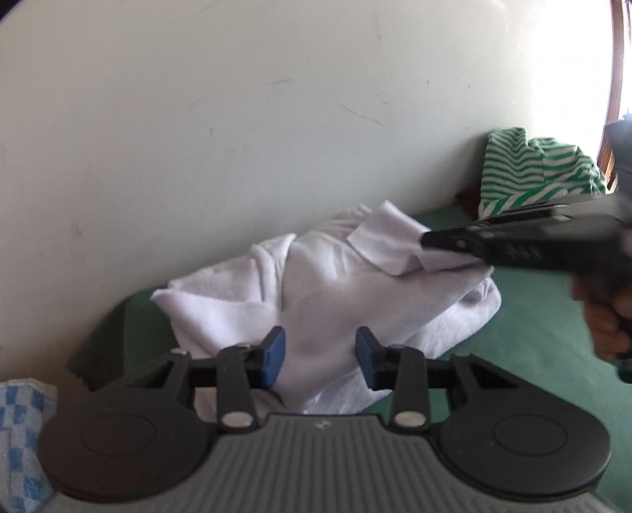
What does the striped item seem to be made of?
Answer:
Fabric
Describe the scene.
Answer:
A crumpled white cloth lies on a green surface against a scuffed, pale wall, with a green-and-white striped cloth behind it and a blue-and-white checked cloth at the lower left. A gripper's black jaws are in the foreground. On the right, a hand holds another black gripper-like tool that reaches toward the white cloth.
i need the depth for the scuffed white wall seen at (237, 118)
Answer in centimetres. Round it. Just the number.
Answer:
20
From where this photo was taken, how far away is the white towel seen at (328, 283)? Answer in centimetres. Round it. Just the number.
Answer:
18
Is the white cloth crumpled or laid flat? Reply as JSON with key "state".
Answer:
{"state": "crumpled"}
